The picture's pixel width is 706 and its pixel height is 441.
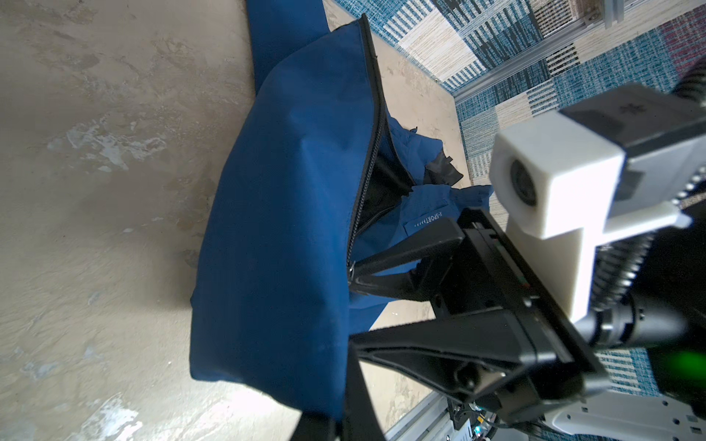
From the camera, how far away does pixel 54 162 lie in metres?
0.196

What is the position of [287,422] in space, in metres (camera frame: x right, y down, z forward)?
(-0.057, 0.217, 0.273)

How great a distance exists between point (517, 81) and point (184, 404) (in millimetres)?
1039

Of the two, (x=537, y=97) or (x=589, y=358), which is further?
(x=537, y=97)

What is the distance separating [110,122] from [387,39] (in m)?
0.635

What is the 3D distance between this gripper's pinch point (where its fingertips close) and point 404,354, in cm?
5.6

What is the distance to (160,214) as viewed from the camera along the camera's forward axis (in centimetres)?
23.6

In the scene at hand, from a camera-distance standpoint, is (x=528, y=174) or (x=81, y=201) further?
(x=81, y=201)

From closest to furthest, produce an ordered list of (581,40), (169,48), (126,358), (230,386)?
(126,358)
(230,386)
(169,48)
(581,40)

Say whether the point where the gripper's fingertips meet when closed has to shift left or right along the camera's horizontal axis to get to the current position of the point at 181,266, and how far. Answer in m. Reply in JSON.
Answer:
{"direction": "left", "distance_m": 0.151}

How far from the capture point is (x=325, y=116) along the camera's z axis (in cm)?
14.2

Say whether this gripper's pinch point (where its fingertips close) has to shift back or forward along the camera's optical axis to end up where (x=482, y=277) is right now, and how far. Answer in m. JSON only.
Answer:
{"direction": "forward", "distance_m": 0.040}

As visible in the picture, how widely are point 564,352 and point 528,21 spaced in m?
0.850

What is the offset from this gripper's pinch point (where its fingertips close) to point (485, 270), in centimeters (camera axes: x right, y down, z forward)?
(7.9, -2.3, 3.7)

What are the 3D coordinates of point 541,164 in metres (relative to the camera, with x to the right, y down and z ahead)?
(0.065, -0.015, 0.080)

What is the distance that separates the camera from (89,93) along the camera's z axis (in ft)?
0.718

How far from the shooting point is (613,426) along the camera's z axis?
329 millimetres

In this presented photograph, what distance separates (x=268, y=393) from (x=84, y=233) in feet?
0.726

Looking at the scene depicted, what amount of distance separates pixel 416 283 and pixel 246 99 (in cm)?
29.2

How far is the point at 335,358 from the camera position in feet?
0.225

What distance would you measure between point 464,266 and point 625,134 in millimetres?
94

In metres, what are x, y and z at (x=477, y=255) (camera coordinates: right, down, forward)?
(0.077, 0.022, 0.138)

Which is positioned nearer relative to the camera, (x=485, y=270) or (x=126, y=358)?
(x=485, y=270)

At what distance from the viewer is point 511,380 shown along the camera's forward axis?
0.118 m

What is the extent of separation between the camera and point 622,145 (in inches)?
2.75

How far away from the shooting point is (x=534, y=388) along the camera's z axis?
4.35 inches

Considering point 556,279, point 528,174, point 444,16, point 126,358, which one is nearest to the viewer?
point 528,174
